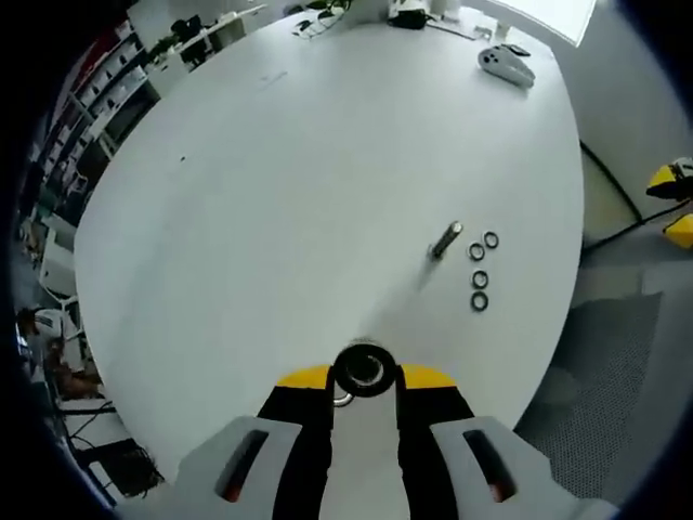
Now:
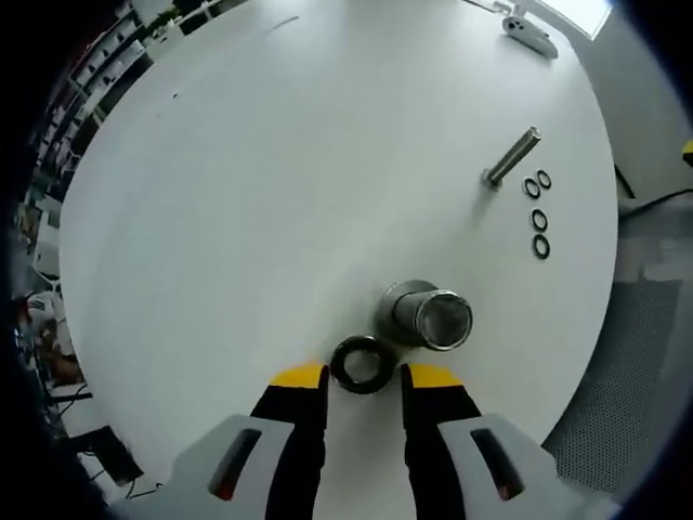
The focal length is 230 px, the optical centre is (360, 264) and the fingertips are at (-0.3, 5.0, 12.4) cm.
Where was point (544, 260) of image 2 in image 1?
[481, 313]
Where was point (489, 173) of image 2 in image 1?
[433, 249]
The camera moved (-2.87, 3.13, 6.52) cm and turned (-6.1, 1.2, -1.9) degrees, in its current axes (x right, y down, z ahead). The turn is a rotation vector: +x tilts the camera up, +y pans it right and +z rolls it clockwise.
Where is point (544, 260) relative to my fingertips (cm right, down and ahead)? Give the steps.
Match in image 1: (481, 313)
Lens distortion: too large to triangulate
Depth ≈ 13.2 cm
Right of the camera ≈ 13.8 cm
Down from the camera ≈ -0.3 cm
Offset = (right, down, depth) - fingertips = (13.8, -0.3, 13.2) - (-0.3, 5.0, 12.4) = (14.1, -5.3, 0.8) cm
Between the fingers? no
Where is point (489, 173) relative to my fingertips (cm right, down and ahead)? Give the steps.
Match in image 1: (433, 249)
Lens distortion: too large to triangulate
Depth ≈ 13.5 cm
Right of the camera ≈ 9.2 cm
Down from the camera ≈ -6.4 cm
Offset = (right, down, depth) - fingertips = (9.2, -6.4, 13.5) - (-0.3, 5.0, 12.4) = (9.5, -11.4, 1.1) cm
Between the fingers? no
